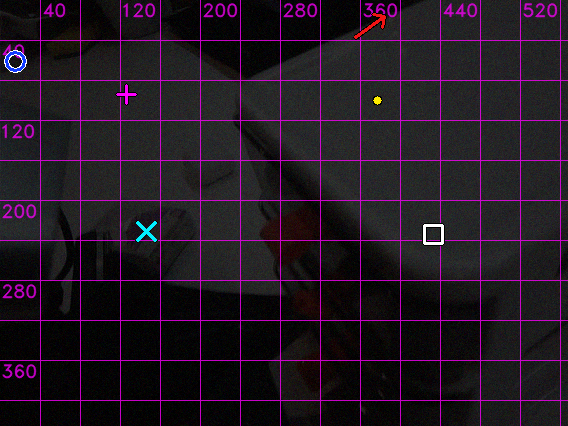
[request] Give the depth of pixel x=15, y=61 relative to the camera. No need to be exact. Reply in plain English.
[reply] The depth at pixel x=15, y=61 is 0.81 metres.
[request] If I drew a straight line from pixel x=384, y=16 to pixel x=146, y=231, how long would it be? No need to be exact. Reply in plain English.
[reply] From pixel x=384, y=16 to pixel x=146, y=231 it is 0.48 metres.
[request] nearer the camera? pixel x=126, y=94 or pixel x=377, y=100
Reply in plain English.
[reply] Comparing pixel x=126, y=94 with pixel x=377, y=100, the nearer to the camera is pixel x=377, y=100.
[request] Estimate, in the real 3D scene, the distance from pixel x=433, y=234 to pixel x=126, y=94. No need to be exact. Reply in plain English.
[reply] Going straight from pixel x=433, y=234 to pixel x=126, y=94 covers 0.60 metres.
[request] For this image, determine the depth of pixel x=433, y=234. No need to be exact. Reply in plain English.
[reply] The camera is separated from pixel x=433, y=234 by 0.09 metres.
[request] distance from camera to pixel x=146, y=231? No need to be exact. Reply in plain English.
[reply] Pixel x=146, y=231 has a depth from the camera of 0.32 metres.
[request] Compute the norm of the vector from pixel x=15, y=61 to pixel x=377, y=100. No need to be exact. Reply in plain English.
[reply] The 3D distance between pixel x=15, y=61 and pixel x=377, y=100 comes to 0.92 metres.
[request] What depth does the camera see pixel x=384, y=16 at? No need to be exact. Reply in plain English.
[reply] The distance from the camera to pixel x=384, y=16 is 0.59 metres.
